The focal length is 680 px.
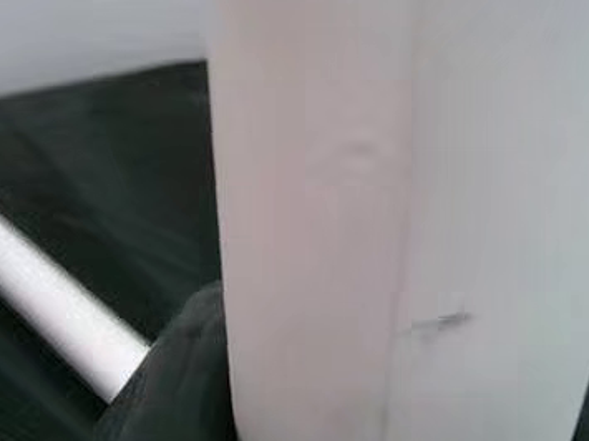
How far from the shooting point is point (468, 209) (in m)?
0.05

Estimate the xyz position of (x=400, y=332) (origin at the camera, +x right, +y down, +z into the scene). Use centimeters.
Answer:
(0.9, 0.9, 5.3)

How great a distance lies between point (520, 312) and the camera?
5.3 centimetres

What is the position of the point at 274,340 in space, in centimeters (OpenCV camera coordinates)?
(-0.2, 1.0, 5.7)

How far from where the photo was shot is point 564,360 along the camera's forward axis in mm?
55

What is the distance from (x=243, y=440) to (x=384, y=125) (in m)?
0.03

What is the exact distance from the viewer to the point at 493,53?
52mm

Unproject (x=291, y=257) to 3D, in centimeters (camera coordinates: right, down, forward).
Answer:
(0.0, 0.3, 5.5)

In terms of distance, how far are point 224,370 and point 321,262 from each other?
0.067 ft

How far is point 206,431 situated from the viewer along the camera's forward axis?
0.200 ft

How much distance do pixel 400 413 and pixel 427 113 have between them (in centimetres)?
2.4

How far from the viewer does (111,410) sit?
65mm

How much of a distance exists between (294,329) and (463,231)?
0.02 meters

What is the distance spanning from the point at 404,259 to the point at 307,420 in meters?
0.02

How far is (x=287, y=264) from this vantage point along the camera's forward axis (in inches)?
2.17

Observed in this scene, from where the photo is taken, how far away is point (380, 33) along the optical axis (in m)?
0.05

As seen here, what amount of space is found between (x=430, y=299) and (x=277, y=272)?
13mm

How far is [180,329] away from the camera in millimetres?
73
